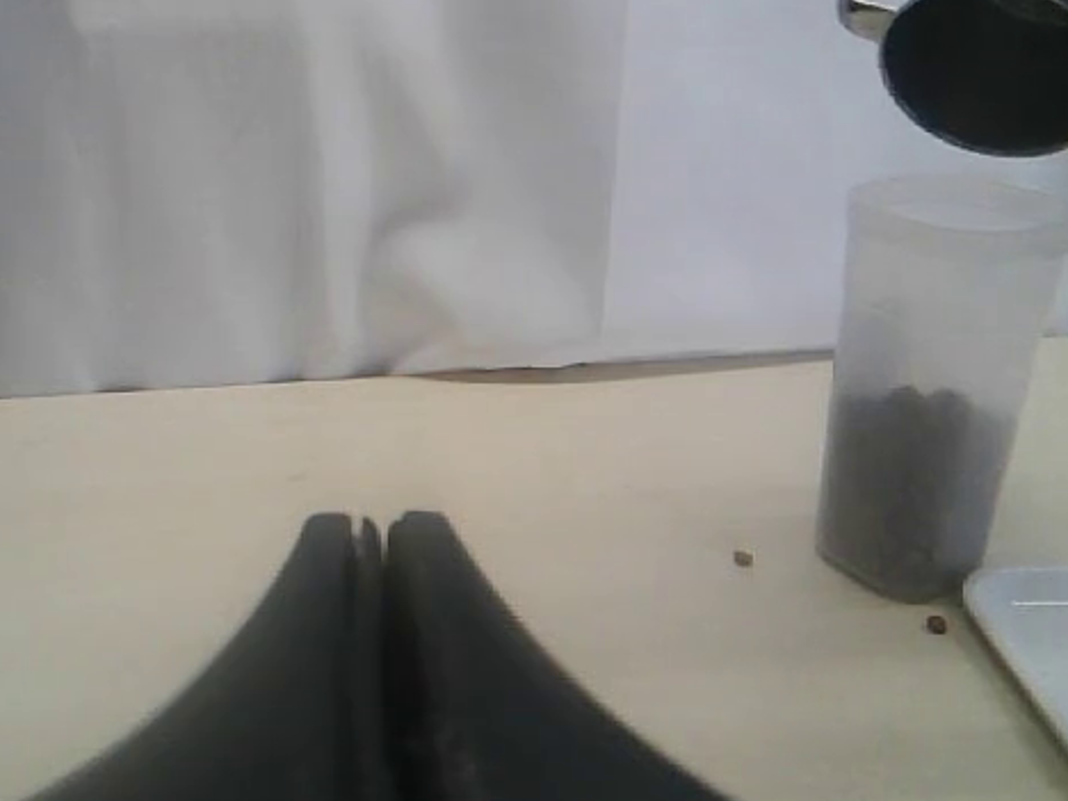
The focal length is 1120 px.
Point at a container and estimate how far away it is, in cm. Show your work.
Location: (955, 259)
Opposite edges: (923, 600), (965, 178)
Apparent span = √((965 − 923)² + (600 − 178)²) = 424 px
True span ≈ 18.4 cm
Distance from the camera = focal length × true span / apparent span = 1120 × 18.4 / 424 = 48.6 cm
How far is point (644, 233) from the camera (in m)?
0.685
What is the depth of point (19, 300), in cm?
69.8
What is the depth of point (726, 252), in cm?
69.7
